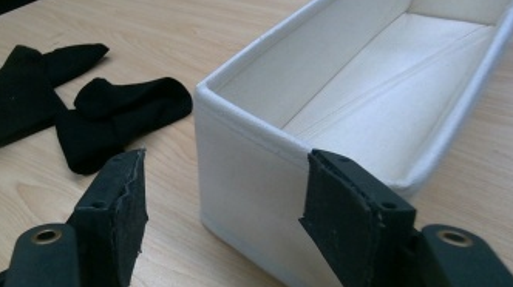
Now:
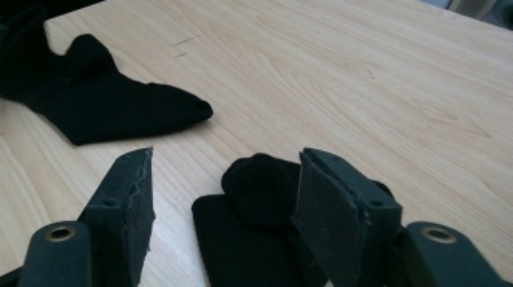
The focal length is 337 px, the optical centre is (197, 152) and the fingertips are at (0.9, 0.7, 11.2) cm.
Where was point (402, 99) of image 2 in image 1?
[213, 42]
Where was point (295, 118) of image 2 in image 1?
[137, 65]
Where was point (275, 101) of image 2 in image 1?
[123, 58]
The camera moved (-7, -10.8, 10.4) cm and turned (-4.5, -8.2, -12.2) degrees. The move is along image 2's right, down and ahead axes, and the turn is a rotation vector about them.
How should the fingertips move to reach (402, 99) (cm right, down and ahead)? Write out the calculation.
Match in image 1: (213, 42)
Lens distortion: small
Without the rotation = (213, 42) rotated by (4.5, 8.2, 12.2) degrees = (290, 21)
Disparity in x = 290 - 402 = -112 px
Pixels from centre = 290 - 197 = 93 px
Depth = (focal length * move right - pixels from centre * move ahead) / disparity = (337 * (-7) - 93 * 10.4) / (-112) = (-2359 - 967.2) / (-112) = -3326.2 / (-112) = 29.7 cm
Right of the camera ≈ 18.3 cm
Down from the camera ≈ -4.7 cm
Offset = (right, down, depth) - fingertips = (18.3, -4.7, 29.7) - (0.9, 0.7, 11.2) = (17.4, -5.4, 18.5) cm
Is that point where the fingertips would close? no
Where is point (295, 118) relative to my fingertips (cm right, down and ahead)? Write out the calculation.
Match in image 1: (137, 65)
Lens distortion: small
Without the rotation = (137, 65) rotated by (4.5, 8.2, 12.2) degrees = (207, 32)
Disparity in x = 207 - 295 = -88 px
Pixels from centre = 207 - 197 = 10 px
Depth = (focal length * move right - pixels from centre * move ahead) / disparity = (337 * (-7) - 10 * 10.4) / (-88) = (-2359 - 104) / (-88) = -2463 / (-88) = 28.0 cm
Right of the camera = (x - centre x) * depth / focal length = (295 - 197) * 28.0 / 337 = 8.1 cm
Down from the camera = (y - centre y) * depth / focal length = (118 - 152) * 28.0 / 337 = -2.8 cm
Offset = (right, down, depth) - fingertips = (8.1, -2.8, 28.0) - (0.9, 0.7, 11.2) = (7.2, -3.5, 16.8) cm
Is that point where the fingertips would close? no
